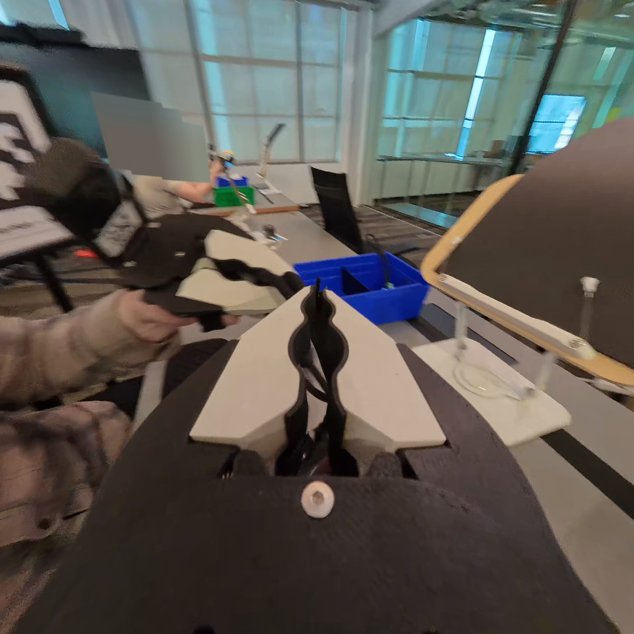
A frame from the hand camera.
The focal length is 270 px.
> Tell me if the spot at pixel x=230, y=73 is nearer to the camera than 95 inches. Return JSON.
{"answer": false}
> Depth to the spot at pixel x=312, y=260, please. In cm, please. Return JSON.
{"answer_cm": 115.1}
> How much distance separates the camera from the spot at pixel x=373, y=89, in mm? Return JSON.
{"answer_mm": 4465}
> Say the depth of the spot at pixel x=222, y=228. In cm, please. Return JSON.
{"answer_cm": 22.9}
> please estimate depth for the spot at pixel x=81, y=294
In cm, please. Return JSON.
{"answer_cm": 231.6}
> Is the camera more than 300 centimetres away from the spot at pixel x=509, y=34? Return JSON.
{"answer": true}
